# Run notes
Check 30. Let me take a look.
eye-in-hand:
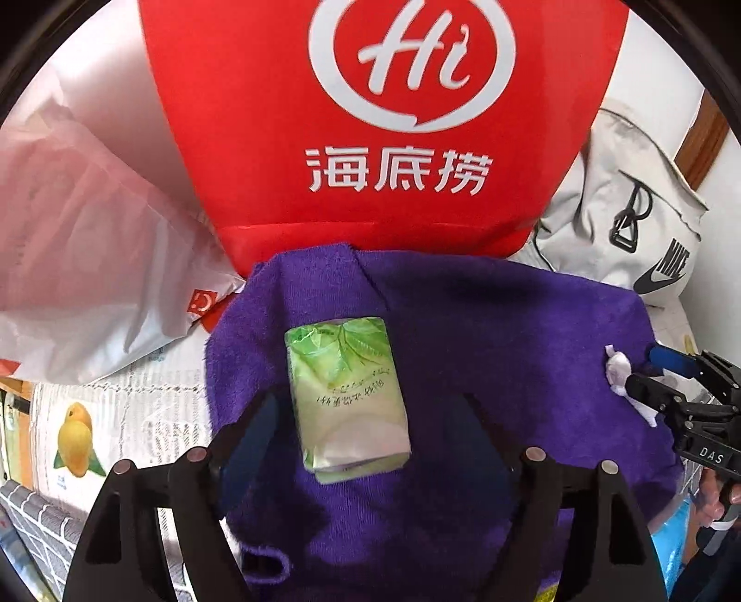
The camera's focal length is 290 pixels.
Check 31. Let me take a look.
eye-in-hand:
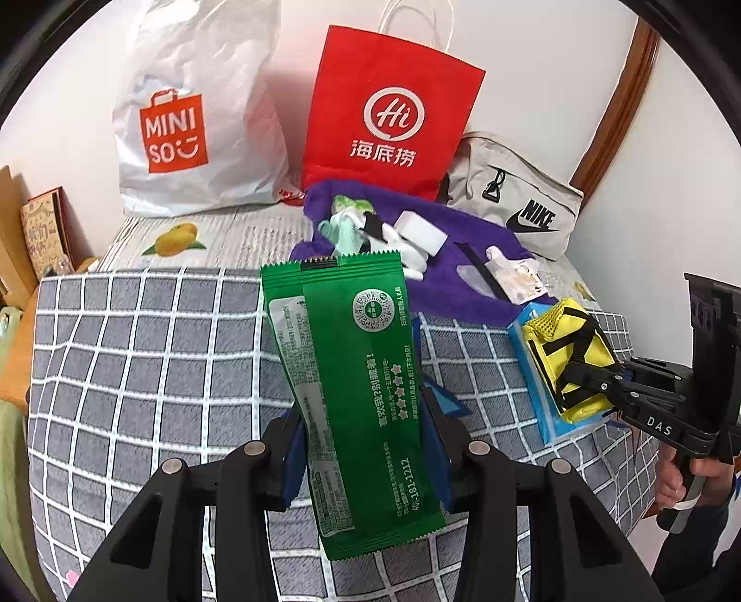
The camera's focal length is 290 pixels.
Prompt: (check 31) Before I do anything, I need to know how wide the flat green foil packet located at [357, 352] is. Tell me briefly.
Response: Just about 0.045 metres.

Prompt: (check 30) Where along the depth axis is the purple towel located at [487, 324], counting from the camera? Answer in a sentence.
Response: It's about 0.188 metres away.

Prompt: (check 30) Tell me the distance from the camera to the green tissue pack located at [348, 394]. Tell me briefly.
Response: Looks like 0.133 metres.

